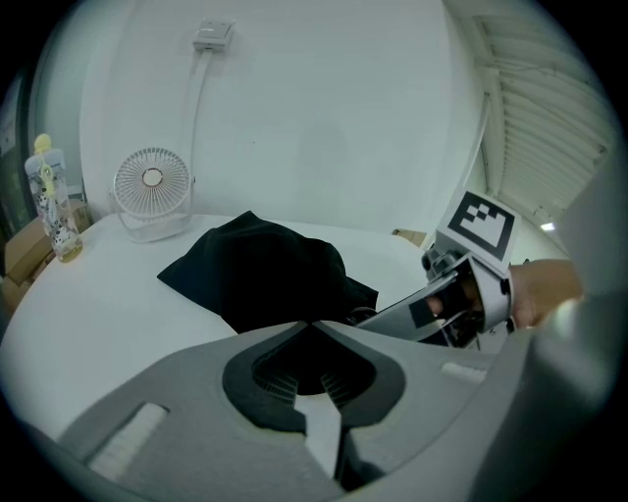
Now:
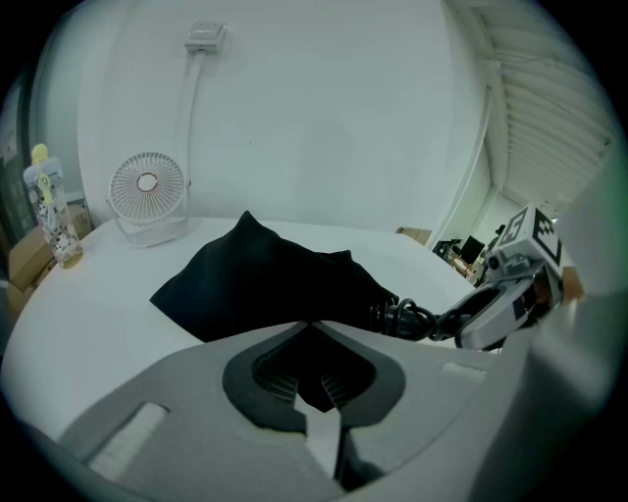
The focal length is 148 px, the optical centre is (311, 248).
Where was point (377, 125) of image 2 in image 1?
[376, 130]
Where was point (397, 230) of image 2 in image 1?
[393, 232]
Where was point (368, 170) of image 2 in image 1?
[366, 173]
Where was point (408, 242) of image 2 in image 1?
[403, 244]
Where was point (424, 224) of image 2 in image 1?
[419, 226]
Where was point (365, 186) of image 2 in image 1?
[362, 189]
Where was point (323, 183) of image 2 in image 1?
[322, 185]
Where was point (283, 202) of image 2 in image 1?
[283, 202]
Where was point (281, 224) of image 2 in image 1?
[283, 222]
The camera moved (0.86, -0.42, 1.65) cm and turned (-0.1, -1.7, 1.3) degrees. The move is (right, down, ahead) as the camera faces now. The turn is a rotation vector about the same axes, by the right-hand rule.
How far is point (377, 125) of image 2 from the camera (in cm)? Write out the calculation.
Match in image 1: (376, 130)
Lens distortion: too large to triangulate
Estimated depth ≈ 43.9 cm
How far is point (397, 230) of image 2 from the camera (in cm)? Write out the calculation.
Match in image 1: (393, 232)
Lens distortion: too large to triangulate
Estimated depth ≈ 86.8 cm
